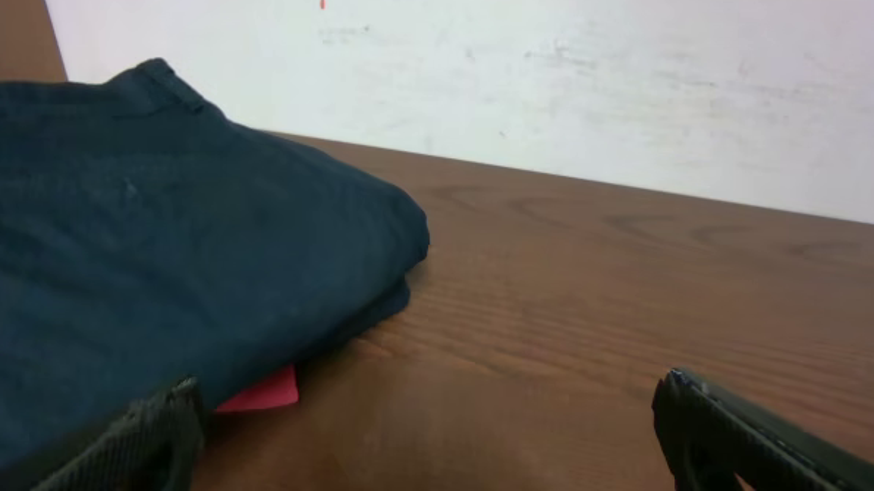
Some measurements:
Prompt: Tool tip moves 70 mm along its heading. Still short of the navy garment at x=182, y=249 afterwards? (Y/N)
Response: Y

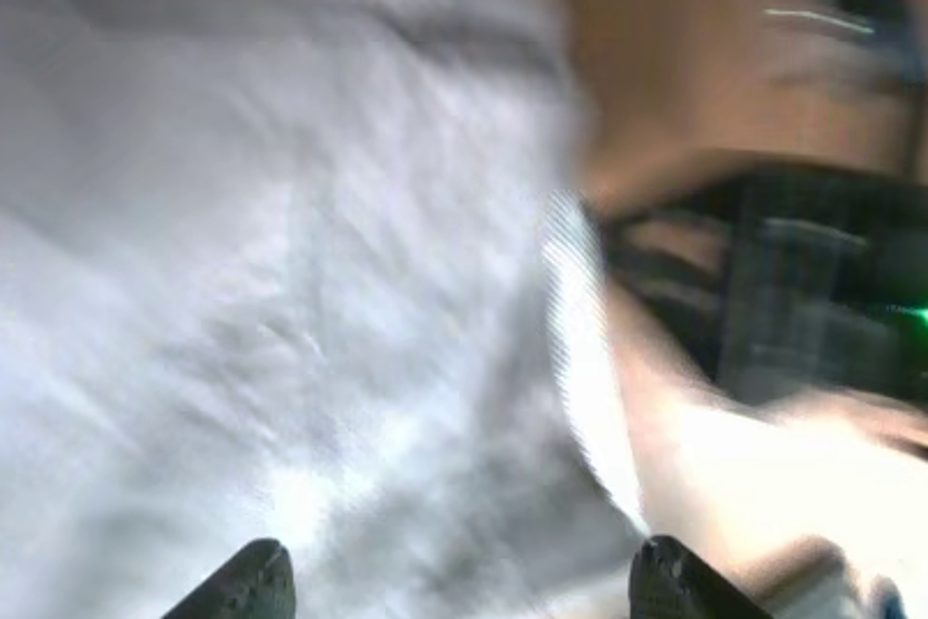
Prompt: Tool tip moves 300 mm along its heading. Still short of the gray cloth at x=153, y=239 afterwards? (Y/N)
Response: N

